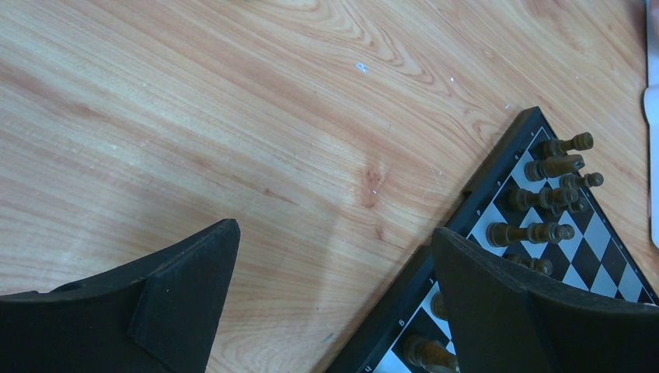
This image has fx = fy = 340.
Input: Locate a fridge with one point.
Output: I don't see any fridge in this image.
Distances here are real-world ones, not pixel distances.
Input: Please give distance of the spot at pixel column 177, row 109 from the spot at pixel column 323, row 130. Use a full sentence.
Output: The straight-line distance between the spot at pixel column 177, row 109 and the spot at pixel column 323, row 130 is 8.2 cm.
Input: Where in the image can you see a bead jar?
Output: This photo doesn't show any bead jar.
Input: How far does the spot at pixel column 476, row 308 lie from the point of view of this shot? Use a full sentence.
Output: Looking through the camera, the spot at pixel column 476, row 308 is about 9.8 cm away.
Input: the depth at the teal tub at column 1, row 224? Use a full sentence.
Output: I can't spot any teal tub.
